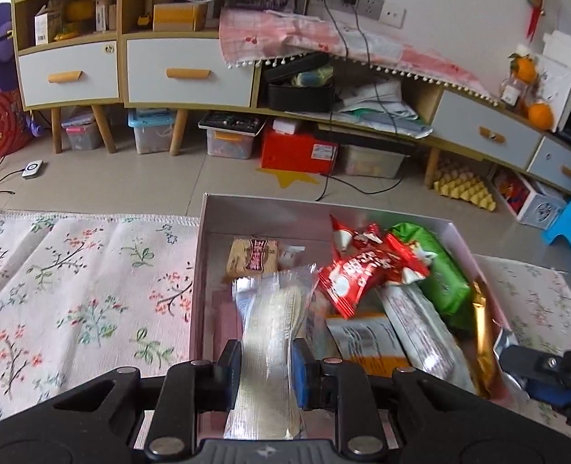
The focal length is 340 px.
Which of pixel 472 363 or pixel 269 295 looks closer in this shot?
pixel 269 295

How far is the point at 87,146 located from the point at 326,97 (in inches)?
31.44

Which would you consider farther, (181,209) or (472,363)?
(181,209)

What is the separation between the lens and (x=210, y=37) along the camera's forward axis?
77.2cm

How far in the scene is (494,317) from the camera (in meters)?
0.25

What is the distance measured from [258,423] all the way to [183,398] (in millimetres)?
62

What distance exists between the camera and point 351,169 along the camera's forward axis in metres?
1.09

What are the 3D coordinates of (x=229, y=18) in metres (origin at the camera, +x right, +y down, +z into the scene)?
(-0.144, -0.605, 0.797)

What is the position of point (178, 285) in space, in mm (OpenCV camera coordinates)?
(-85, 42, 258)

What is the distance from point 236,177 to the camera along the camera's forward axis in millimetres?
993

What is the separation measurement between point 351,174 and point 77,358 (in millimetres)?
1018

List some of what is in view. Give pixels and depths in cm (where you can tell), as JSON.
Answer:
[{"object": "pink box", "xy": [205, 250]}, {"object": "long clear-wrapped snack", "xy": [269, 346]}, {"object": "silver bar", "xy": [422, 332], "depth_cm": 20.3}, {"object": "small biscuit pack", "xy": [251, 254], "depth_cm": 24.1}, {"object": "green packet", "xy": [436, 274], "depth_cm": 26.7}, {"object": "gold packet", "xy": [483, 336], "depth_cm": 22.6}]

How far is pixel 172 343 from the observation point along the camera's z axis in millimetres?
218

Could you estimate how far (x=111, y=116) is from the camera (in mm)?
964

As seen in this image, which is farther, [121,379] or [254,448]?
[121,379]

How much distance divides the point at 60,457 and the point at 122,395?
0.098 feet

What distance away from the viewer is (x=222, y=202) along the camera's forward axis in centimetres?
28.0

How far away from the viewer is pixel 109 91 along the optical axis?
33.10 inches
